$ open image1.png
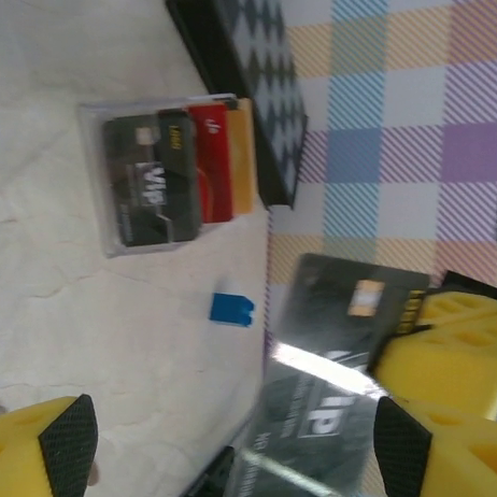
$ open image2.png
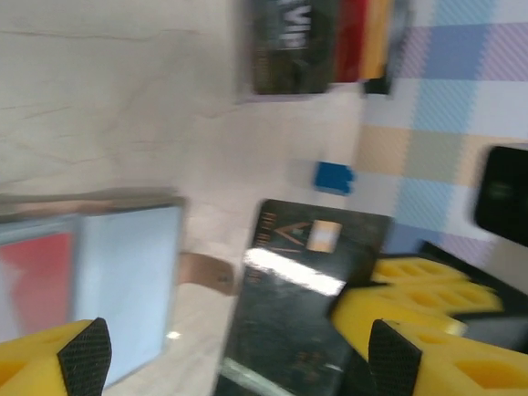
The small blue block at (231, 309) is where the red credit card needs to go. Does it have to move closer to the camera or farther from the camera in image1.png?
farther
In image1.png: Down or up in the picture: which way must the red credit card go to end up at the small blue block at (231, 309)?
down
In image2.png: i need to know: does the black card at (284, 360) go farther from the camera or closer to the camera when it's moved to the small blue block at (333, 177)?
farther
